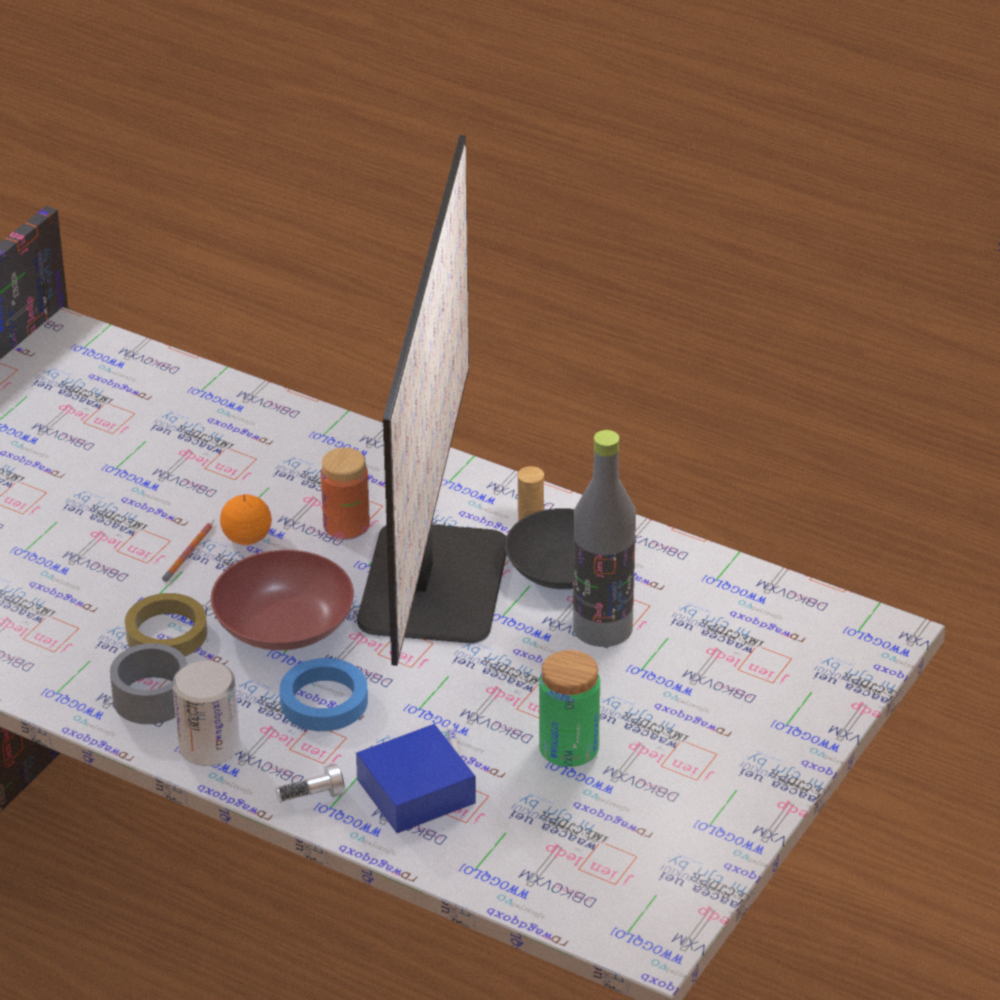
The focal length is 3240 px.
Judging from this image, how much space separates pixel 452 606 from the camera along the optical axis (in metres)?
4.090

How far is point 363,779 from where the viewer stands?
3.835 metres

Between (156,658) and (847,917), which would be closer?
(156,658)

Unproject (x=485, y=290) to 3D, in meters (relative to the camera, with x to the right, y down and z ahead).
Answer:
(-0.027, -0.388, 5.990)

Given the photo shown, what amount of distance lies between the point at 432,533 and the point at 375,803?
0.498 meters

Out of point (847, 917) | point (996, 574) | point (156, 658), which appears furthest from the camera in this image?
point (996, 574)

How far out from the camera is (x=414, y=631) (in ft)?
13.298

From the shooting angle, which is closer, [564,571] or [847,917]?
[564,571]

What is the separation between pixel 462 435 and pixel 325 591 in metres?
1.566

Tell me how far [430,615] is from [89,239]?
225.6 centimetres

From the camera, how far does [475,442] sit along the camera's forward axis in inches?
221.73

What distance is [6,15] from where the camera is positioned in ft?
22.242

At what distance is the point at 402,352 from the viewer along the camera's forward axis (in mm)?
3701

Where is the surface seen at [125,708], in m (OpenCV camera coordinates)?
(-0.455, 0.253, 3.931)

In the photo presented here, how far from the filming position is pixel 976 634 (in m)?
5.230

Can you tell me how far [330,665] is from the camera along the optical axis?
3983 millimetres

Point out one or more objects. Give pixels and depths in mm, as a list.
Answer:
- bottle (604,552): 3947 mm
- box (416,778): 3794 mm

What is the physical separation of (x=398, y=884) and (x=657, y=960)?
32.0 cm
